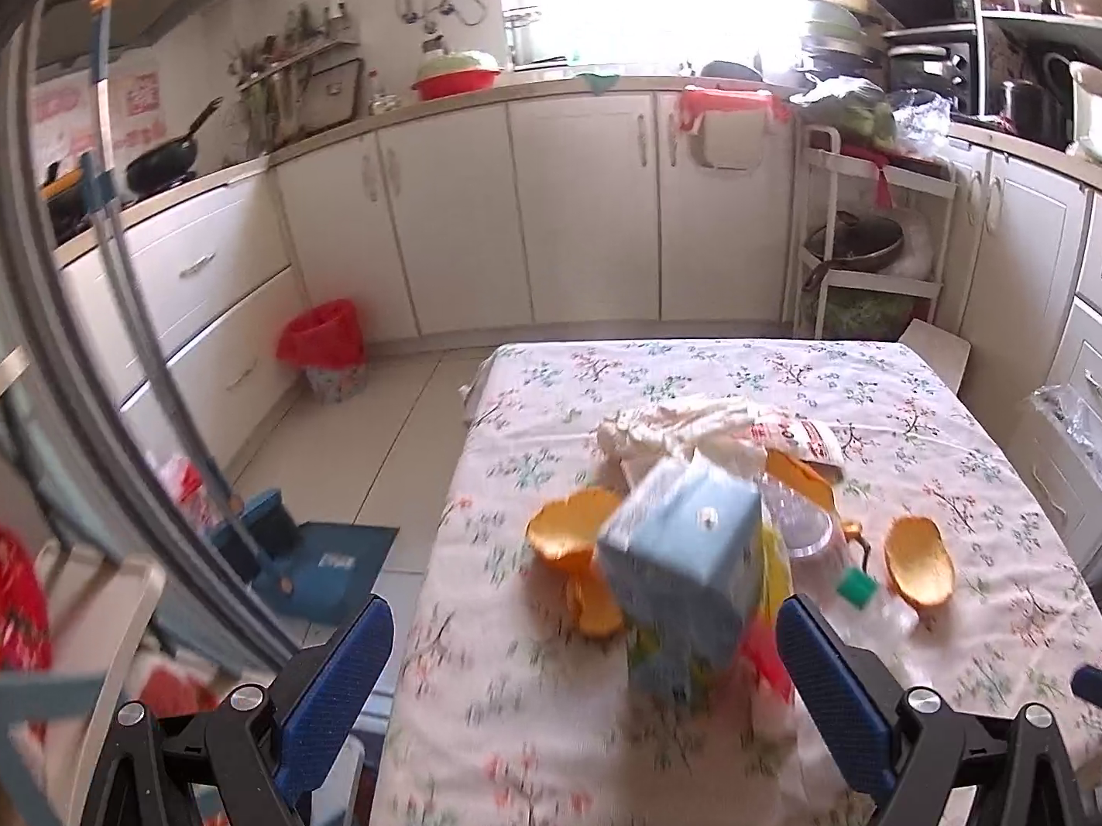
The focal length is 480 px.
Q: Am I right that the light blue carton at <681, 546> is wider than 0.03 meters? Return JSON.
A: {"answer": true}
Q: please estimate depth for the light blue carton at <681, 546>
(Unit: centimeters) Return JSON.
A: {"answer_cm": 14.3}
